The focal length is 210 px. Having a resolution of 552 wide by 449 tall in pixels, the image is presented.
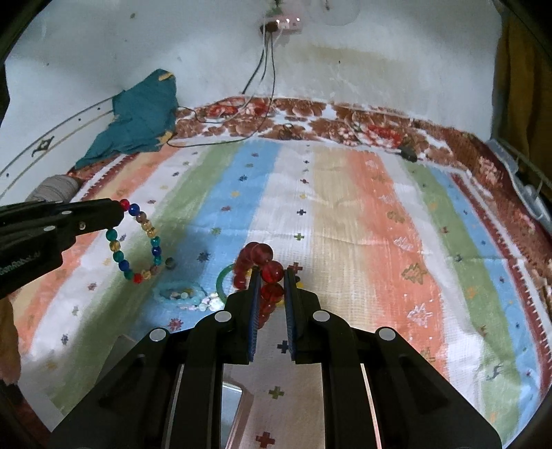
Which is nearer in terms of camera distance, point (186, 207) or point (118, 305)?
point (118, 305)

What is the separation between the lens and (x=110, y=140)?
2.068ft

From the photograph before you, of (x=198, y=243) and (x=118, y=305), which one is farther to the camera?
(x=198, y=243)

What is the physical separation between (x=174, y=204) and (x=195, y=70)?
81.3 cm

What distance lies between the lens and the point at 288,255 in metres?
0.315

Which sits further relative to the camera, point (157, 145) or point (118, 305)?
point (157, 145)

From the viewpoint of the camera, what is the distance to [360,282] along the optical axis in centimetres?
27.6

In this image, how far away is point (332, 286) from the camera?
27.4cm

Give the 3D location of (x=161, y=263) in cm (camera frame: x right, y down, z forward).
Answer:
(-18.4, 6.0, 30.5)

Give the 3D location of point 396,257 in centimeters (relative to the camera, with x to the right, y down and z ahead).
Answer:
(19.7, 5.1, 30.4)

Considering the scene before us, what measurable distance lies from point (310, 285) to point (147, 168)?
0.576 meters

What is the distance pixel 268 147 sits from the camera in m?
0.607

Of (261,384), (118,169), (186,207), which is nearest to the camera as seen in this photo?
(261,384)

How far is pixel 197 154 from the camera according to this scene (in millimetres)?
584

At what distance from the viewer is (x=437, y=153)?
0.607 m

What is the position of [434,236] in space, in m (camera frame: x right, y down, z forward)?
(0.319, 0.021, 0.340)

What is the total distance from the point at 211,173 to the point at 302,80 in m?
0.627

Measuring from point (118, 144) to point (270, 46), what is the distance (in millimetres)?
758

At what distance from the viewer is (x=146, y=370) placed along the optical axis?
1.81 inches

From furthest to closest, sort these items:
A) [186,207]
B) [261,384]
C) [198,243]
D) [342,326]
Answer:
[186,207]
[198,243]
[261,384]
[342,326]

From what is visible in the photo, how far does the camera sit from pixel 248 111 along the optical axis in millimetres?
826

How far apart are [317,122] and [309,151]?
232 millimetres

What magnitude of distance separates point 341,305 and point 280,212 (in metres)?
0.199
